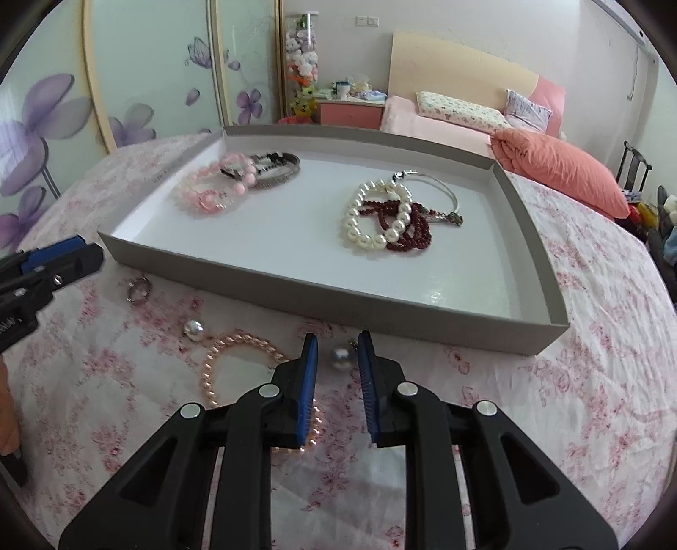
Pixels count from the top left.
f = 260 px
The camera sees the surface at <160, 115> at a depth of 80.4 cm.
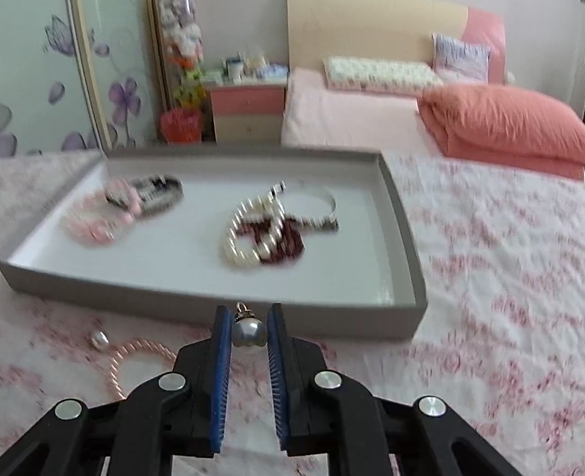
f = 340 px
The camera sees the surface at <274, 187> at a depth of 33.6 cm.
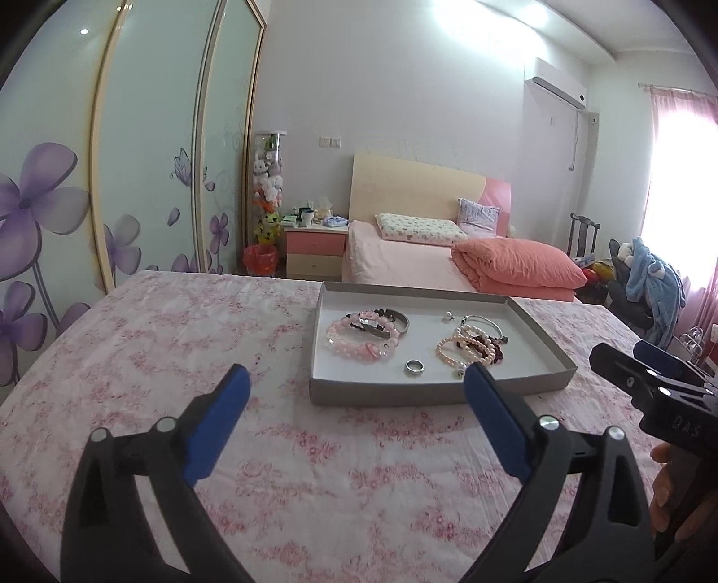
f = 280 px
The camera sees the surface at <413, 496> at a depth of 16.6 cm.
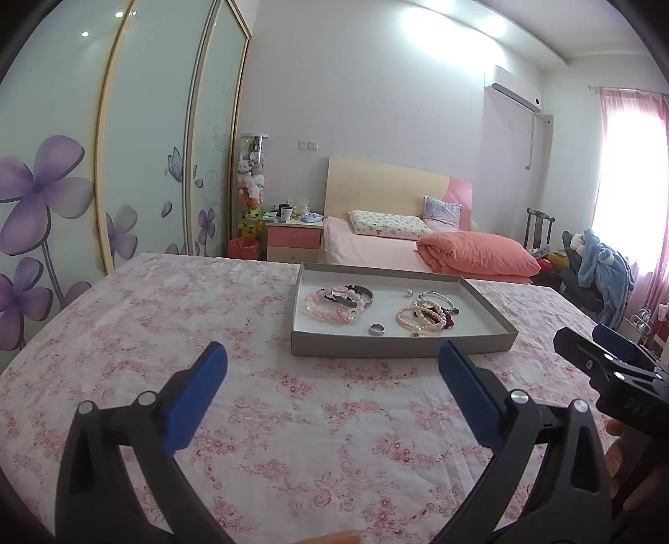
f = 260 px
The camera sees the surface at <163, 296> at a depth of 35.3 cm.
